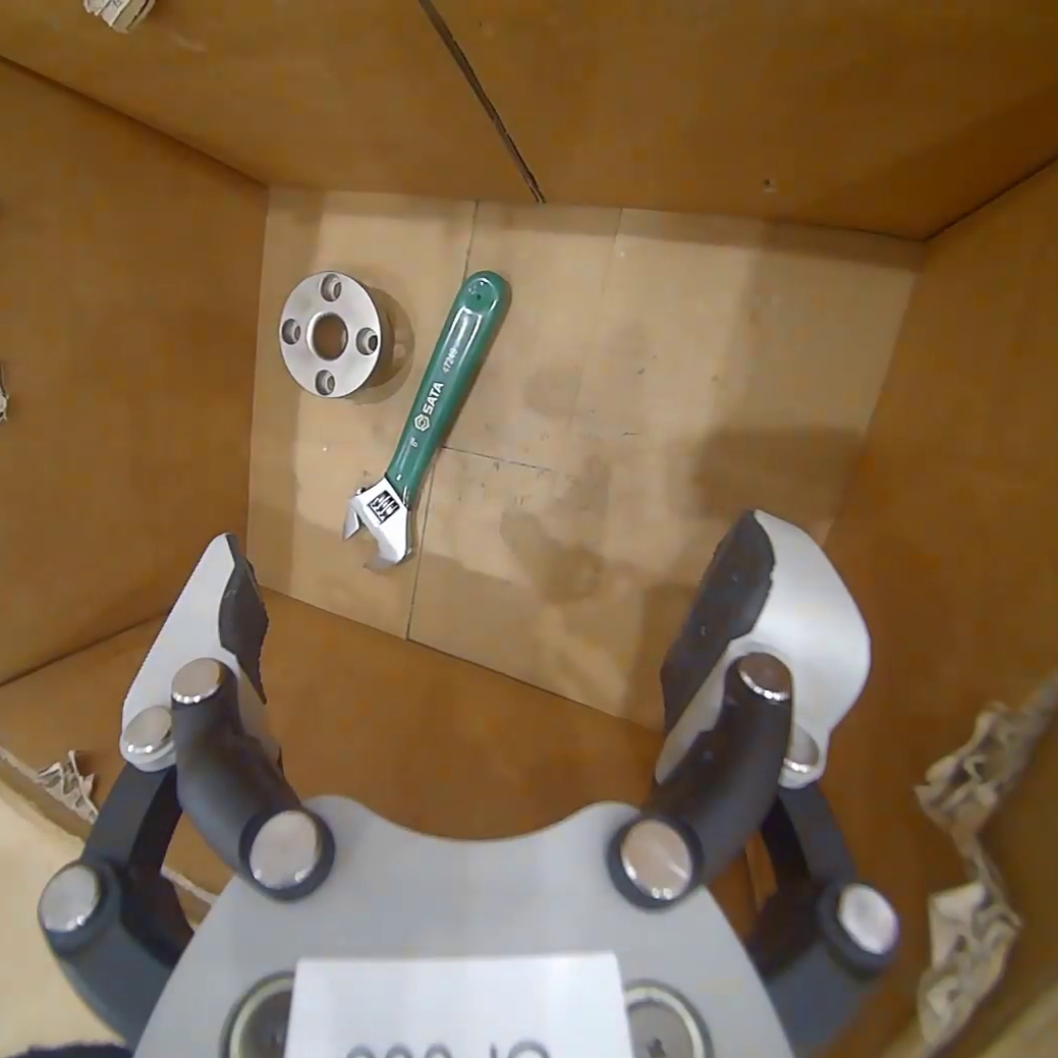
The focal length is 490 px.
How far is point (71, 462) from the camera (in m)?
0.198
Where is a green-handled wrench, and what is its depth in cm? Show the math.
Position in the image: (385, 505)
Opposite edges: (375, 536), (480, 272)
Apparent size = √((480 − 375)² + (536 − 272)²) = 284 px
True size ≈ 13.4 cm
Depth = focal length × true size / apparent size = 490 × 13.4 / 284 = 23.1 cm
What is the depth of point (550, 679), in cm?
25.0
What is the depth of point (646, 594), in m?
0.224
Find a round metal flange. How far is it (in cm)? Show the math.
Position in the image: (331, 326)
Opposite edges: (303, 279), (357, 388)
Apparent size = √((357 − 303)² + (388 − 279)²) = 122 px
True size ≈ 5.5 cm
Depth = focal length × true size / apparent size = 490 × 5.5 / 122 = 22.1 cm
